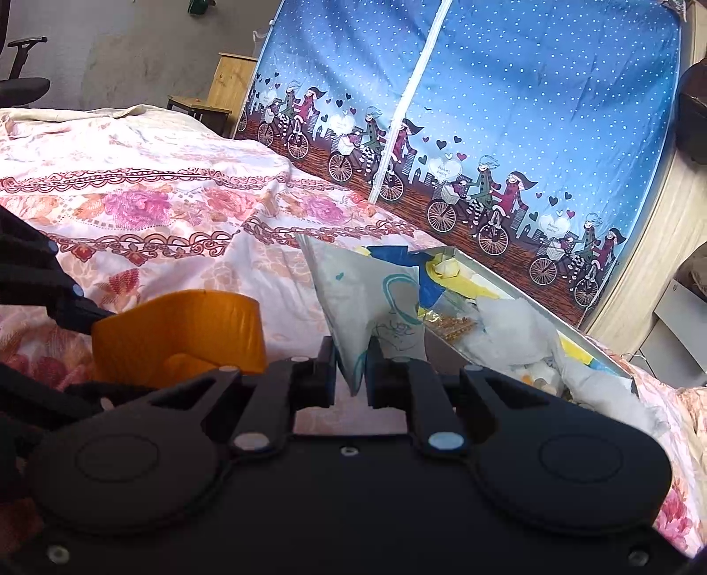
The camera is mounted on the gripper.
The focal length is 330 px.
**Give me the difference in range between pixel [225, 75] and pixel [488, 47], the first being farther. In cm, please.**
roughly 73.3 centimetres

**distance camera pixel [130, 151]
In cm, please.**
roughly 43.8 centimetres

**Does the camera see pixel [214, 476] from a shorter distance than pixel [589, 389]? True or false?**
true

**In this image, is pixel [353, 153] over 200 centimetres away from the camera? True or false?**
false

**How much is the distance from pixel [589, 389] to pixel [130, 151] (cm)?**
roughly 68.4 centimetres

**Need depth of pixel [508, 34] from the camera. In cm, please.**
roughly 69.3 centimetres

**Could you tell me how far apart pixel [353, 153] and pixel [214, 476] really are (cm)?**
roughly 104.6 centimetres

